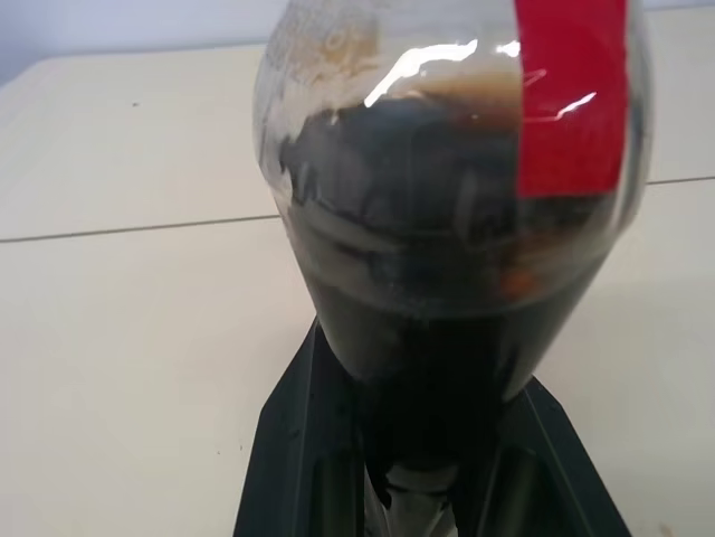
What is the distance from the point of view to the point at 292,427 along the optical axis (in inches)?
2.44

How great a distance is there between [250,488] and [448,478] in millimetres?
30

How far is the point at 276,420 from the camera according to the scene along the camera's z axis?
64 mm

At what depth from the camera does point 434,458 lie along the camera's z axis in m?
0.067

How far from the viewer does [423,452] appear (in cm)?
6.7

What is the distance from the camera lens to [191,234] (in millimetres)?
219

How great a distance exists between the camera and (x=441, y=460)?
0.220 feet

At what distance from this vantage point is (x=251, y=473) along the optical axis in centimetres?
5.9

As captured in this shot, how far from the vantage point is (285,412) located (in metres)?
0.064

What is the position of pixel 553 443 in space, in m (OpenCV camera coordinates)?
(0.029, 0.025, 0.065)

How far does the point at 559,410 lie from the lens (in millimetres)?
70

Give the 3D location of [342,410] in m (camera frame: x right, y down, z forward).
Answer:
(-0.002, 0.020, 0.064)

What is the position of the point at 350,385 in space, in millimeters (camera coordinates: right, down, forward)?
(-1, 17, 68)
